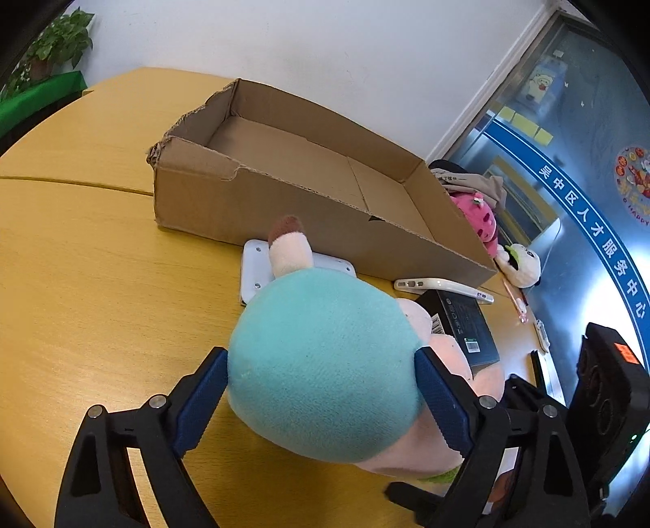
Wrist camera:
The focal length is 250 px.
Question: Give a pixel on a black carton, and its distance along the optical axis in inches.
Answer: (467, 325), 9.5 in

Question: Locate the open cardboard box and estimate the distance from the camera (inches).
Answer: (260, 199), 6.6 in

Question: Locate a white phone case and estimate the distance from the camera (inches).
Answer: (443, 284), 9.0 in

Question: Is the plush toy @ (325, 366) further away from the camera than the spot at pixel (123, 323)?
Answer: no

